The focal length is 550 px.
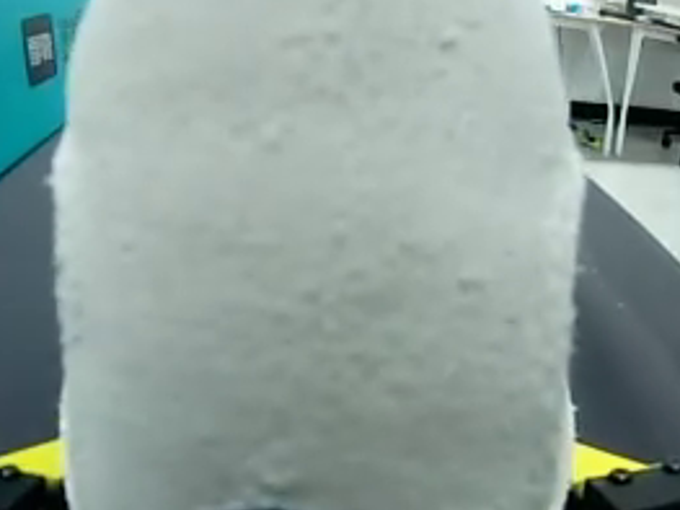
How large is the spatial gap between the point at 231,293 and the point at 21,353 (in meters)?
0.165

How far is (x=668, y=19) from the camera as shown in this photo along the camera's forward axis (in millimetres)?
2711

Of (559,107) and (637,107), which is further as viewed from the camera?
(637,107)

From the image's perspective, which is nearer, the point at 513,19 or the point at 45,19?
the point at 513,19

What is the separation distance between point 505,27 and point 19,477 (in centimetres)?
9.0

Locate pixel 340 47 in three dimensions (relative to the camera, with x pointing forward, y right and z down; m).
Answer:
(0.051, 0.000, -0.020)

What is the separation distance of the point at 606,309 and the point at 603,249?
2.17 inches

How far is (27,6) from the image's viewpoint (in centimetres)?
34.7

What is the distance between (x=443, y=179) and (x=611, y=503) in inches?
2.13

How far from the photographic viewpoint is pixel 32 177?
1.092 ft

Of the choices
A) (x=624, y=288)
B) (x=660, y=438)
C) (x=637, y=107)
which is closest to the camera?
(x=660, y=438)

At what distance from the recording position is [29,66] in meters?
0.365

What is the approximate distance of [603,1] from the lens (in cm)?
287.7

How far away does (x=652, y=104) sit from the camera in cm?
318.3

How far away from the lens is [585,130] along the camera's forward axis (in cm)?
301.7

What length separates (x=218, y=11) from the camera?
51 millimetres

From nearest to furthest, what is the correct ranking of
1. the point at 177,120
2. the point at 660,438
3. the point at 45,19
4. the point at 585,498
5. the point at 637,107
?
the point at 177,120 → the point at 585,498 → the point at 660,438 → the point at 45,19 → the point at 637,107

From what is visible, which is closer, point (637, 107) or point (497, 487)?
point (497, 487)

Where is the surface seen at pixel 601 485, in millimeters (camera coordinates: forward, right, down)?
(73, 41, 36)

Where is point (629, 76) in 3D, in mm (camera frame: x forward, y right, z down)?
(2631, 1634, -987)

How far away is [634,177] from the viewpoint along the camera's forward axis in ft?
7.963

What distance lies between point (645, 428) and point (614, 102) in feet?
11.253

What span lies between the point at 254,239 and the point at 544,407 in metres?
0.037
